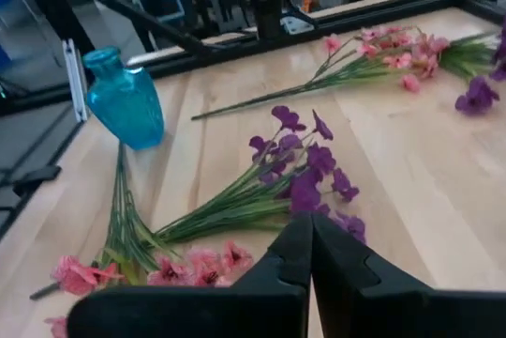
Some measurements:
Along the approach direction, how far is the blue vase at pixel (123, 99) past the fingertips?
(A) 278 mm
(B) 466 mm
(A)
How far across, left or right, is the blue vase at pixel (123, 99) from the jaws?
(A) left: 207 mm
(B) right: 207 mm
(A)
